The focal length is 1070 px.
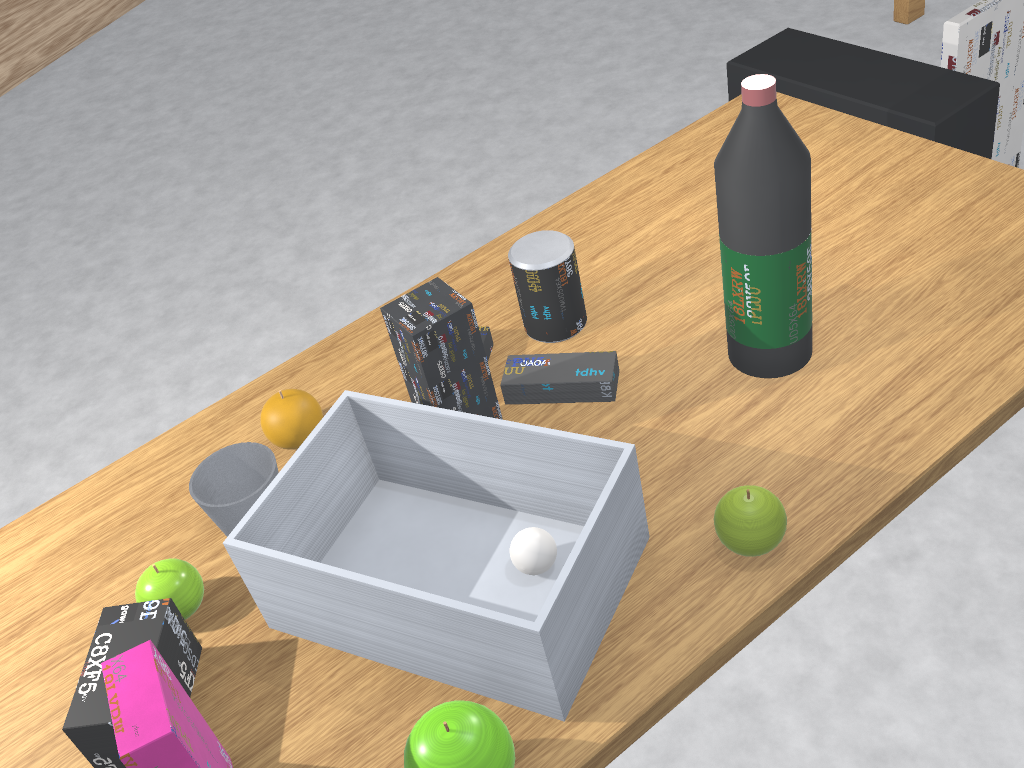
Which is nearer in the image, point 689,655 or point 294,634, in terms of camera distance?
point 689,655

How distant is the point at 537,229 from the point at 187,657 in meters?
0.721

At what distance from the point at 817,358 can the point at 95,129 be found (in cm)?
324.8

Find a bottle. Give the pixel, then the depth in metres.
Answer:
[765,236], 0.999 metres

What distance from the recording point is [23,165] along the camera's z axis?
3.592 metres

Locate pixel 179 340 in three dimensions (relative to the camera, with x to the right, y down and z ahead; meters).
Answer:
(-0.813, -0.106, 2.613)

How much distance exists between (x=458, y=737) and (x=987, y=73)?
1998 mm

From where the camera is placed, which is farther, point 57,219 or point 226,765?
point 57,219

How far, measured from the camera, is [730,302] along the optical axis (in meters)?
1.080

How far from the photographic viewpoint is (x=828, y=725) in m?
1.540

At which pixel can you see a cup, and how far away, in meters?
[232, 482], 1.086 meters

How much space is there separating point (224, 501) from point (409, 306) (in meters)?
0.283

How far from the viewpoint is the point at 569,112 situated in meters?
3.135

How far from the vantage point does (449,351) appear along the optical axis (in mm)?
1008

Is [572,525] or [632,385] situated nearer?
[572,525]

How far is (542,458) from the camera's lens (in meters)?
0.962

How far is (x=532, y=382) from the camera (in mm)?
1133

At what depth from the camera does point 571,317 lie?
3.953 ft

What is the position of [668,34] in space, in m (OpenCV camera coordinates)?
(0.500, -1.117, 3.413)
